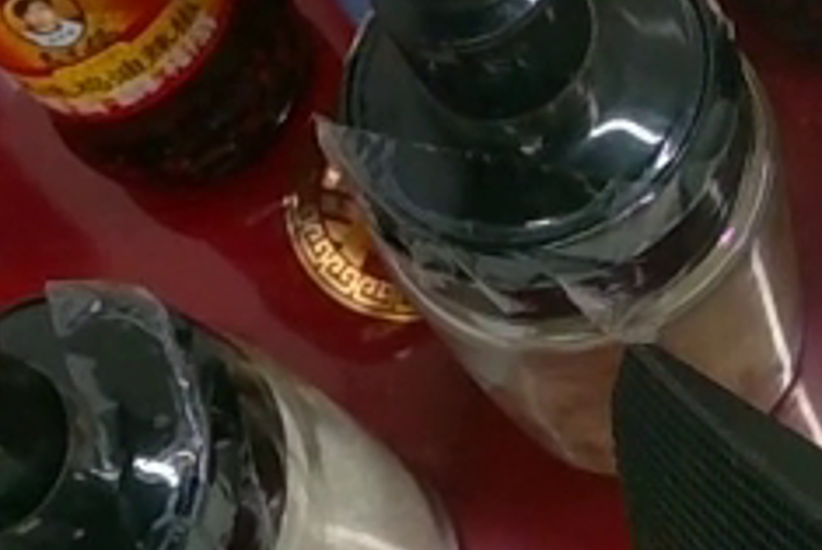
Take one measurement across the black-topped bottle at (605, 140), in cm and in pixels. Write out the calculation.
Actual size ≈ 5.5 cm
Opposite edges: (393, 258), (742, 65)
Apparent size = √((742 − 393)² + (258 − 65)²) = 399 px
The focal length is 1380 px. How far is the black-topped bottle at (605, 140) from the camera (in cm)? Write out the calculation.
Distance = focal length × actual size ÷ apparent size = 1380 × 5.5 ÷ 399 = 19.0 cm
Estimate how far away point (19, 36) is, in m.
0.275
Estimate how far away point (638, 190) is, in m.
0.181
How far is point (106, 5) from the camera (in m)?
0.272
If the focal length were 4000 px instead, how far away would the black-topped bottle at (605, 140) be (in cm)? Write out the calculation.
Distance = focal length × actual size ÷ apparent size = 4000 × 5.5 ÷ 399 = 55.1 cm
